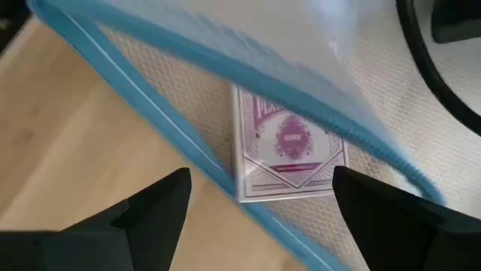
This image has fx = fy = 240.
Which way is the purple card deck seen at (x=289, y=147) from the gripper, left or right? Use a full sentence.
To reach the purple card deck seen at (x=289, y=147), the hand has to go right.
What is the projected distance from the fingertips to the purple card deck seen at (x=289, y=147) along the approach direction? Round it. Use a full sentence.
In the gripper's forward direction, the gap from the tips to the purple card deck seen at (x=289, y=147) measures 4 cm.
